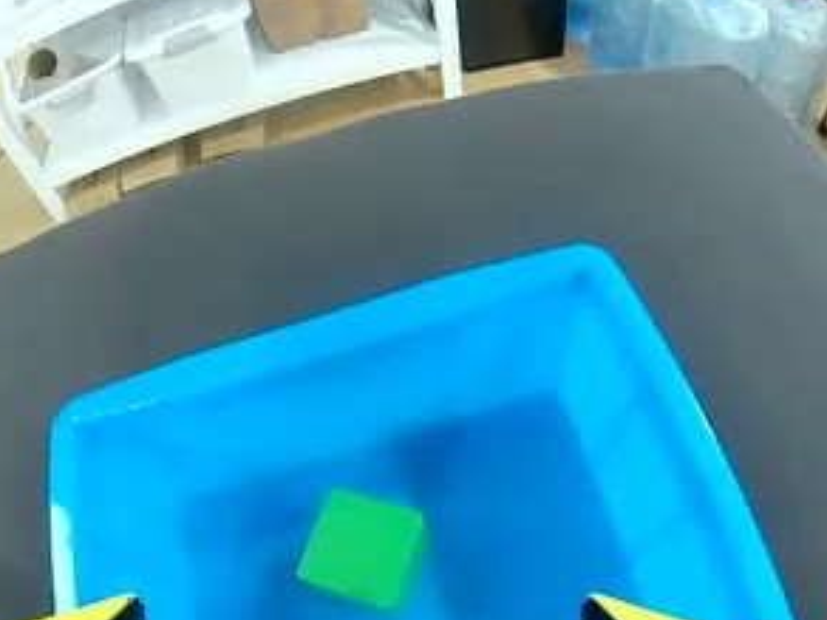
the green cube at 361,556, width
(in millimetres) 31 mm.
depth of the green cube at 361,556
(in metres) 0.165 m.
